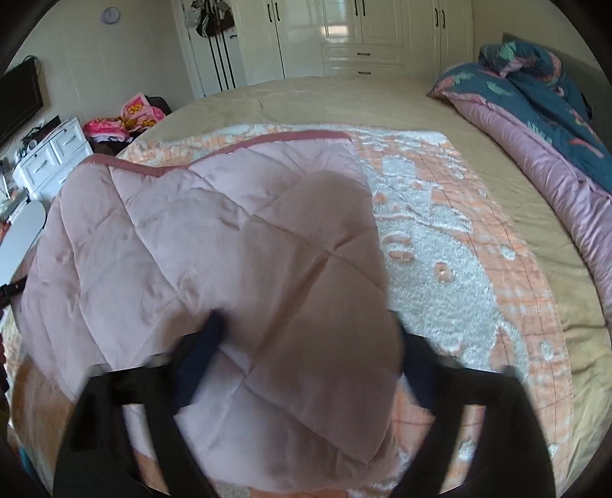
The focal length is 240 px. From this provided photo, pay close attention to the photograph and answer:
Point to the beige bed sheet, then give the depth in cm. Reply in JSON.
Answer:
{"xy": [325, 100], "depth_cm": 70.1}

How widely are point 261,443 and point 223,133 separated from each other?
58.3 centimetres

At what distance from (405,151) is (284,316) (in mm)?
397

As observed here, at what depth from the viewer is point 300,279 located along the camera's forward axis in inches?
5.02

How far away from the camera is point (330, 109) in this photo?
0.608 meters

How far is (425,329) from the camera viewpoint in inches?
6.94

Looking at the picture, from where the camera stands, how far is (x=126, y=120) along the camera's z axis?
1.358 meters

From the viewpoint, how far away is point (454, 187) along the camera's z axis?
0.303m

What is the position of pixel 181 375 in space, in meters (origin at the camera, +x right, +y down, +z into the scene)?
(-0.045, 0.045, 0.069)

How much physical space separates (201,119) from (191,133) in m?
0.165

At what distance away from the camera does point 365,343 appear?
0.338ft

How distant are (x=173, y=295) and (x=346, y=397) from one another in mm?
109

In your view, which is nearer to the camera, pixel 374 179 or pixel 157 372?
pixel 157 372

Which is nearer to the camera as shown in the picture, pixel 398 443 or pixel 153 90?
pixel 398 443

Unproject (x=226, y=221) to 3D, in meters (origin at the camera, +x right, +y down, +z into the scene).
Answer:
(-0.052, -0.020, 0.150)

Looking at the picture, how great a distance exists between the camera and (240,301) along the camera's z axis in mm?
121

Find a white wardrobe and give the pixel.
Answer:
[363,34]

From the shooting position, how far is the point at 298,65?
177.5 centimetres

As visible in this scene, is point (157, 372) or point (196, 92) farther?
point (196, 92)
